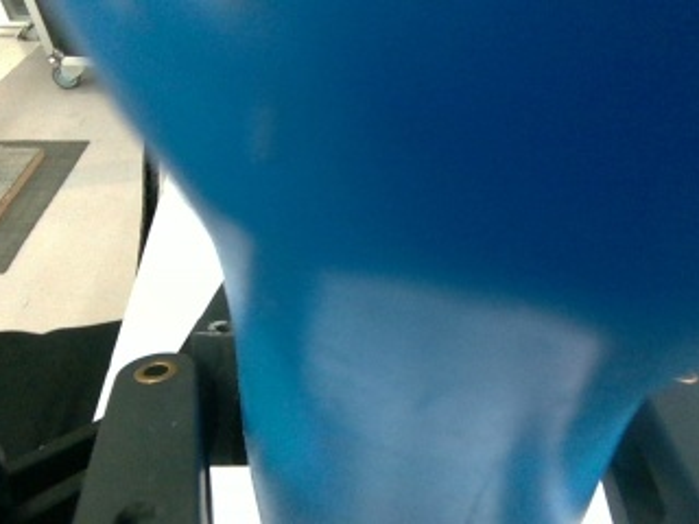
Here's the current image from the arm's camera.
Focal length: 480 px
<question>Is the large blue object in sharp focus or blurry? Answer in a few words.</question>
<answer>Blurry, out of focus</answer>
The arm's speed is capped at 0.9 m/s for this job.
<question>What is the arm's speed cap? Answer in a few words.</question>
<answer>0.9 m/s</answer>
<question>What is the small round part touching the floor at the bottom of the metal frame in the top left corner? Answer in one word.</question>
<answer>Wheel</answer>
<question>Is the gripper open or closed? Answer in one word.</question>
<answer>Open</answer>
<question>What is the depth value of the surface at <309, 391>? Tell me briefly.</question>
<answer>The depth is 6.4 cm.</answer>
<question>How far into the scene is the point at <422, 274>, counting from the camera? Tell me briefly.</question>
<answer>Roughly 4.9 cm from the viewpoint.</answer>
